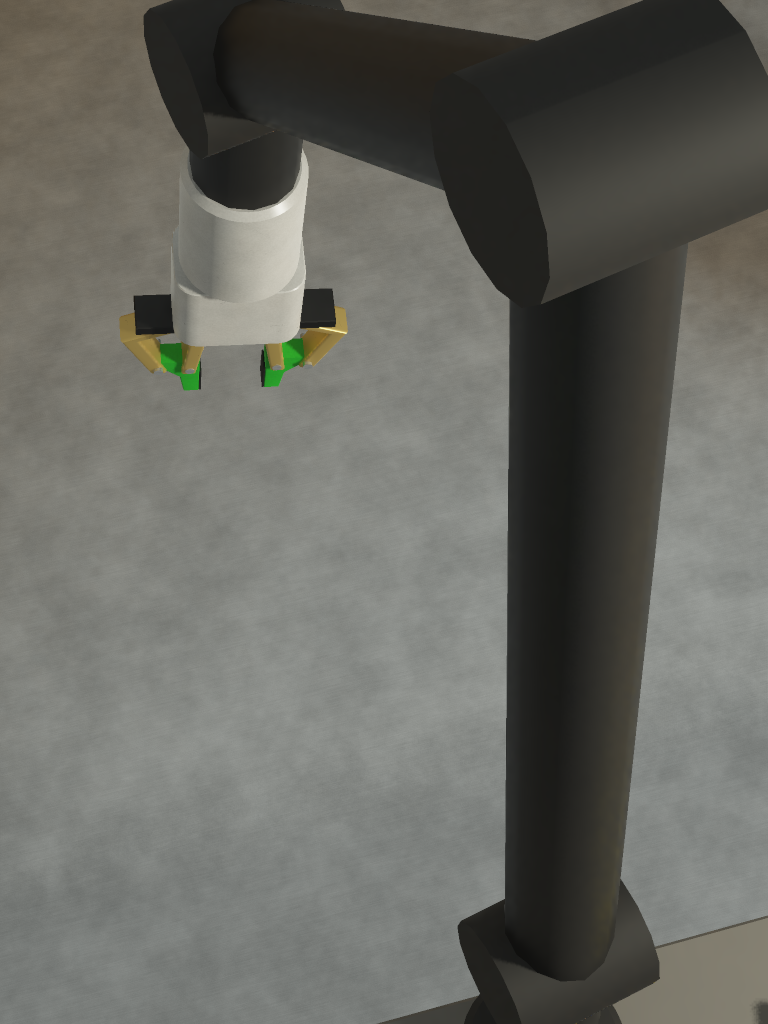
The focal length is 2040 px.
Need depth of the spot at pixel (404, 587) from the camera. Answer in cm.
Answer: 204.3 centimeters
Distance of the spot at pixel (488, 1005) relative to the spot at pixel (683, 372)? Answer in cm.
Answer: 138.5 centimeters
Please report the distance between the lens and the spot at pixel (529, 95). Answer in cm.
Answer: 47.0 centimeters
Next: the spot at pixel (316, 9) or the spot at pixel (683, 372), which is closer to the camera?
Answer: the spot at pixel (316, 9)
